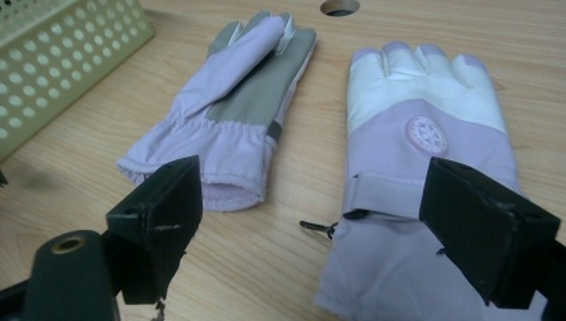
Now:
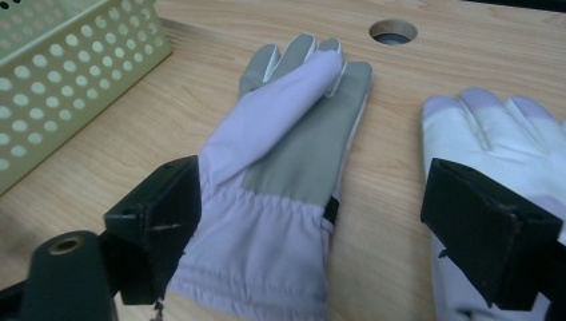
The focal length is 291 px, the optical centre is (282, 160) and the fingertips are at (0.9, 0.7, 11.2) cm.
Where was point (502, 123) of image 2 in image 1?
[402, 58]
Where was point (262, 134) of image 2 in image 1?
[221, 80]
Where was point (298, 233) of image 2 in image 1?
[246, 143]
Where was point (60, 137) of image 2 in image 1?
[62, 102]
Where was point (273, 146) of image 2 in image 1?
[231, 89]
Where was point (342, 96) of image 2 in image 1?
[288, 54]
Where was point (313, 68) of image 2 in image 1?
[261, 30]
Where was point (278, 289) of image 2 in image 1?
[227, 173]
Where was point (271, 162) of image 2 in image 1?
[230, 102]
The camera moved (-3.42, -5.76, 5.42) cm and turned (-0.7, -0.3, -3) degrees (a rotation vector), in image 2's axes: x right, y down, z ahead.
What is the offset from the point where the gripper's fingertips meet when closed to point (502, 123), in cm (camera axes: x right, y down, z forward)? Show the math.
In image 1: (402, 58)
Lens distortion: small
Corrected for the turn = (402, 58) rotated by (0.7, 0.3, 3) degrees = (410, 60)
Shift in x = 410 - 502 = -92 px
Pixels from centre = 410 - 282 = 128 px
Depth = (focal length * move right - pixels from centre * move ahead) / shift = (291 * (-3.42) - 128 * 5.42) / (-92) = (-995.22 - 693.76) / (-92) = -1688.98 / (-92) = 18.4 cm
Right of the camera: about 14.1 cm
Down from the camera: about -2.3 cm
Offset = (right, down, depth) - fingertips = (14.1, -2.3, 18.4) - (0.9, 0.7, 11.2) = (13.2, -3.0, 7.2) cm
Between the fingers? no
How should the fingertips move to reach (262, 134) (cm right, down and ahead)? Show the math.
In image 1: (221, 80)
Lens distortion: small
Corrected for the turn = (221, 80) rotated by (0.7, 0.3, 3) degrees = (227, 73)
Shift in y = 73 - 134 = -61 px
Pixels from centre = 73 - 160 = -87 px
Depth = (focal length * move down - pixels from centre * move ahead) / shift = (291 * (-5.76) - (-87) * 5.42) / (-61) = (-1676.16 - (-471.54)) / (-61) = -1204.62 / (-61) = 19.7 cm
Right of the camera = (x - centre x) * depth / focal length = (262 - 282) * 19.7 / 291 = -1.4 cm
Down from the camera = (y - centre y) * depth / focal length = (134 - 160) * 19.7 / 291 = -1.8 cm
Offset = (right, down, depth) - fingertips = (-1.4, -1.8, 19.7) - (0.9, 0.7, 11.2) = (-2.3, -2.5, 8.5) cm
Between the fingers? no
